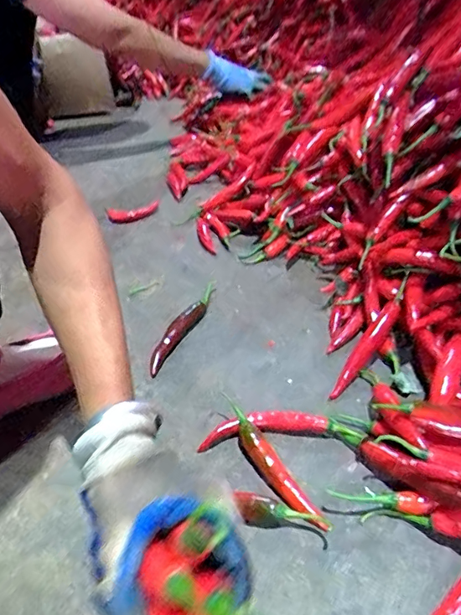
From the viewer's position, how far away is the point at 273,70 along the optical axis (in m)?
1.155

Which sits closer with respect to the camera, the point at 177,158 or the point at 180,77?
the point at 177,158

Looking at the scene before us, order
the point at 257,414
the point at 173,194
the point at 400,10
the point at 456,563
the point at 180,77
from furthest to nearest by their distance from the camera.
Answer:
the point at 180,77 → the point at 173,194 → the point at 400,10 → the point at 257,414 → the point at 456,563

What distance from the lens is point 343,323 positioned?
0.539 meters

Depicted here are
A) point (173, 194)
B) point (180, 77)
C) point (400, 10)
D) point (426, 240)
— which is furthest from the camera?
point (180, 77)

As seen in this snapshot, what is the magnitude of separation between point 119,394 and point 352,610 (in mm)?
223

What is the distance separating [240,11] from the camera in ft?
4.260

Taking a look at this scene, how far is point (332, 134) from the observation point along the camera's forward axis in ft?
2.119

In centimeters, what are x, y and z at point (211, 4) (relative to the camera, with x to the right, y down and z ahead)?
(-5.8, -92.6, 144.2)

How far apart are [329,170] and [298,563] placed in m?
0.524

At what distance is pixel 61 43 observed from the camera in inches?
50.89

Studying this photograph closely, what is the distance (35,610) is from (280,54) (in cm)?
115.4

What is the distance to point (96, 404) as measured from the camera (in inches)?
12.51

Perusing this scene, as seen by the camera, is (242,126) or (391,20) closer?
(391,20)

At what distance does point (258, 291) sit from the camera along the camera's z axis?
2.065 ft

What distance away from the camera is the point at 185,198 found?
88.2 centimetres

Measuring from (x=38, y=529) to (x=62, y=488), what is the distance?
0.037m

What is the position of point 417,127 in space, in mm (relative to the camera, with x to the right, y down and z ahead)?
(219, -210, 551)

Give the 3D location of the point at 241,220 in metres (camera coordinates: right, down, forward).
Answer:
(0.018, -0.135, 0.735)

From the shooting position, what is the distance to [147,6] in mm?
1805

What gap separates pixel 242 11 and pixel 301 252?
95.5 centimetres

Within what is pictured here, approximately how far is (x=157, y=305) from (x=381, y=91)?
15.70 inches

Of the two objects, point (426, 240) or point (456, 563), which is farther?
point (426, 240)
